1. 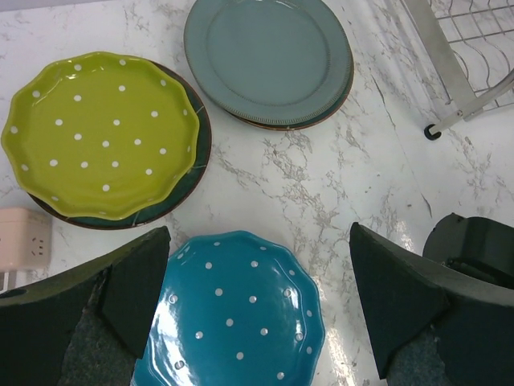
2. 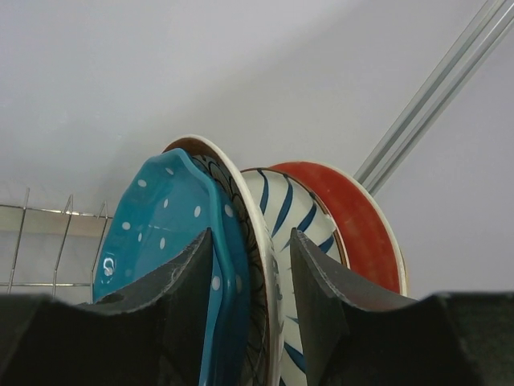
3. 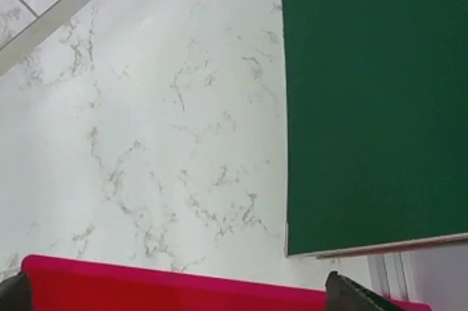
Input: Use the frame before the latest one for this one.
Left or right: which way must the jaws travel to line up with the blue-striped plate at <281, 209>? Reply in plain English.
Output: The answer is right.
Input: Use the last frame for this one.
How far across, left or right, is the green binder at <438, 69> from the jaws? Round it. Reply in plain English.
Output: About 0.14 m right, I think.
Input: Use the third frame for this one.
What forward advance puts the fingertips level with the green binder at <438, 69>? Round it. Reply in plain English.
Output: 0.15 m along the approach axis.
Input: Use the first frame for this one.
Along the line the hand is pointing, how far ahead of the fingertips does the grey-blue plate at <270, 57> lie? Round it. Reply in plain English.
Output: 0.33 m.
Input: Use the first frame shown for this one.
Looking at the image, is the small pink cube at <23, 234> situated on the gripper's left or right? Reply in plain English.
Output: Confirmed: left.
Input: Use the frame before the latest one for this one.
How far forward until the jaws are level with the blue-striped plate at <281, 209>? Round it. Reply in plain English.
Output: Approximately 0.07 m.
